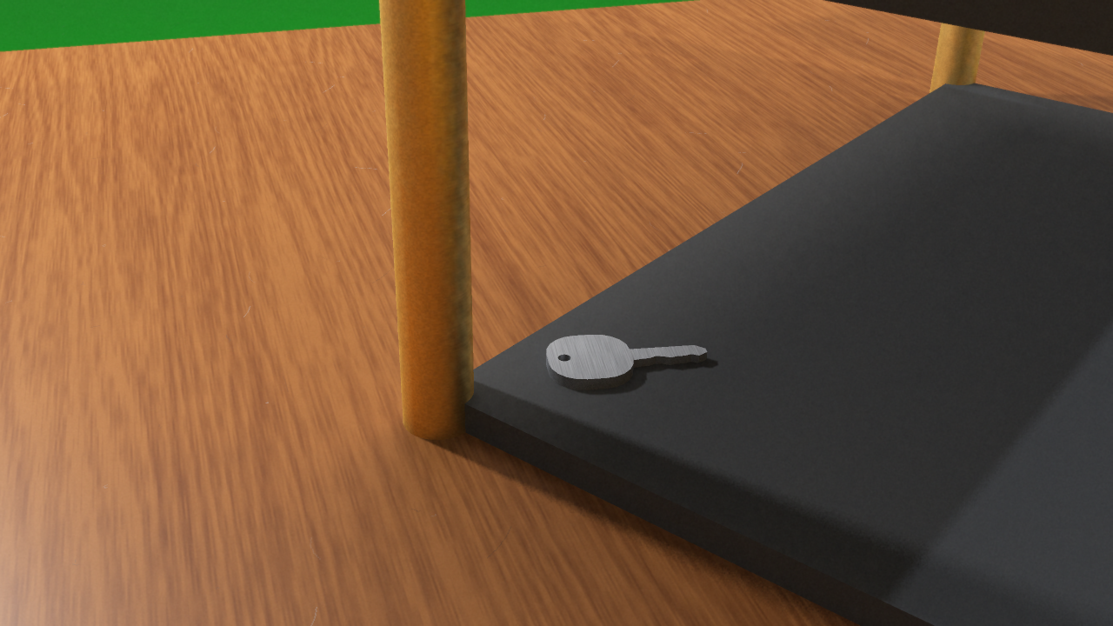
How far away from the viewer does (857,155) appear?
1.763 feet

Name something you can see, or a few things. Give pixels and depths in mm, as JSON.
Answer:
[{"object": "key", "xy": [608, 360], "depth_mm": 375}]

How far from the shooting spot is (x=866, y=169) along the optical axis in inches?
20.57

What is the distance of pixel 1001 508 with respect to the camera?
1.048ft

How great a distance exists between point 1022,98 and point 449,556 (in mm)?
426

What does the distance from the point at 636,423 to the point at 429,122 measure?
10.5 centimetres

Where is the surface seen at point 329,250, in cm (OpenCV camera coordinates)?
(-8.7, -2.4, 47.0)

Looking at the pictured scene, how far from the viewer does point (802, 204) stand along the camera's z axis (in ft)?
1.606

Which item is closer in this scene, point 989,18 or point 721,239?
point 989,18

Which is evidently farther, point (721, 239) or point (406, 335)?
point (721, 239)

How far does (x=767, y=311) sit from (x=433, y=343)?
0.411 ft

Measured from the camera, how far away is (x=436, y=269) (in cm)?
33.4

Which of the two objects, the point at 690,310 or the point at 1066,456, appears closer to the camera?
the point at 1066,456

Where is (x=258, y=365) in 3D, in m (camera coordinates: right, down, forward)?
(-0.097, 0.017, 0.396)

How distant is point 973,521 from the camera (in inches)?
12.39

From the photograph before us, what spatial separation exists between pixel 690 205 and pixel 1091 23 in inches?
11.97

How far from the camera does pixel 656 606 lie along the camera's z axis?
30.0cm

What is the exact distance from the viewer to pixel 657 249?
475 millimetres
